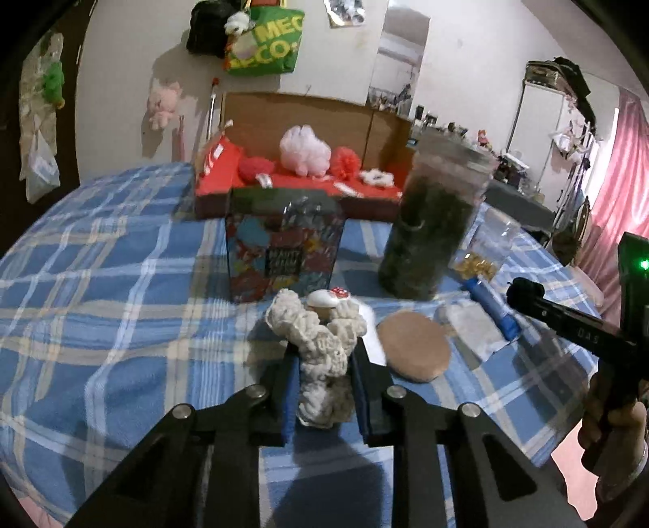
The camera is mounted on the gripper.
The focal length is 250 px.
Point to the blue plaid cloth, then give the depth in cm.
(122,293), 13.8 cm
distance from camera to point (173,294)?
15.0 cm
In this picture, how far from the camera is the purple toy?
Purple toy not visible
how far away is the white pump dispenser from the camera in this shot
Can't see any white pump dispenser
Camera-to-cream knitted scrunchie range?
10.0 cm
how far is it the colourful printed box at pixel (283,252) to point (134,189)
32.6 cm
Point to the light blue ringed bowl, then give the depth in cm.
Light blue ringed bowl not found
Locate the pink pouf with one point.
(304,150)
